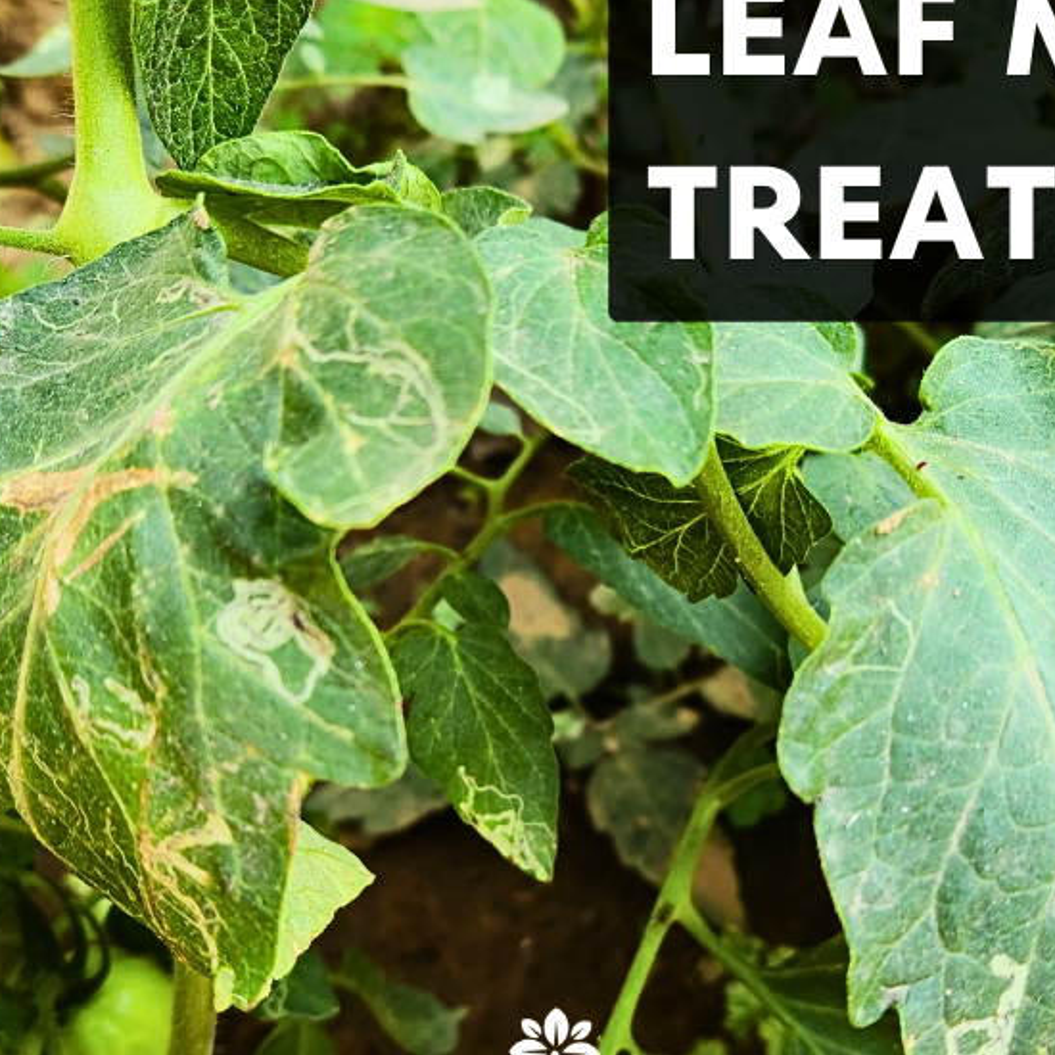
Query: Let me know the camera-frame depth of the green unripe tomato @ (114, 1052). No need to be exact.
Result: 185mm
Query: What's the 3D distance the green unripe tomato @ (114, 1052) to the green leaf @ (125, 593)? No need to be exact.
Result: 92mm
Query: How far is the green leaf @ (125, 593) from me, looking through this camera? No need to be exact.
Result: 110mm
